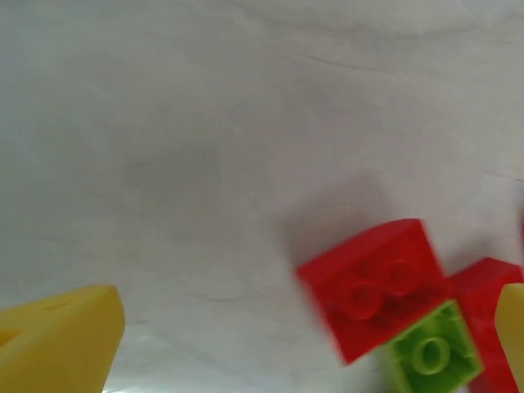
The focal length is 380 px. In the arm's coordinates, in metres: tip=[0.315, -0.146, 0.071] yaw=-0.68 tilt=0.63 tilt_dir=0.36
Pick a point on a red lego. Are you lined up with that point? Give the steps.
Red lego: pixel (380, 281)
Spot straight below the gripper: (259, 265)
Gap right in the image ≈ 0.037 m
Gap up in the image ≈ -0.004 m
Image right, in the arm's axes = (cos(yaw), sin(yaw)) = (cos(-0.68), sin(-0.68)) = (0.778, -0.629)
Image up, in the arm's axes = (-sin(yaw), cos(yaw)) = (0.629, 0.778)
Move = gap right * image right + gap up * image up = 0.037 * (0.778, -0.629) + (-0.004) * (0.629, 0.778) = (0.026, -0.026) m
Target = tip + move = (0.315, -0.146) + (0.026, -0.026) = (0.341, -0.172) m
Length of the move = sqrt(0.026^2 + (-0.026)^2) = 0.037 m
Lined up (within 0.02 m)? 0.037 >= 0.02, so no
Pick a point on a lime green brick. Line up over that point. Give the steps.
Lime green brick: pixel (431, 358)
Spot straight below the gripper: (259, 265)
Gap right in the image ≈ 0.060 m
Gap up in the image ≈ -0.034 m
Image right, in the arm's axes = (cos(yaw), sin(yaw)) = (cos(-0.68), sin(-0.68)) = (0.778, -0.629)
Image up, in the arm's axes = (-sin(yaw), cos(yaw)) = (0.629, 0.778)
Move = gap right * image right + gap up * image up = 0.060 * (0.778, -0.629) + (-0.034) * (0.629, 0.778) = (0.025, -0.064) m
Target = tip + move = (0.315, -0.146) + (0.025, -0.064) = (0.340, -0.210) m
Length of the move = sqrt(0.025^2 + (-0.064)^2) = 0.069 m
Lined up before moving (within 0.02 m)? 0.069 >= 0.02, so no
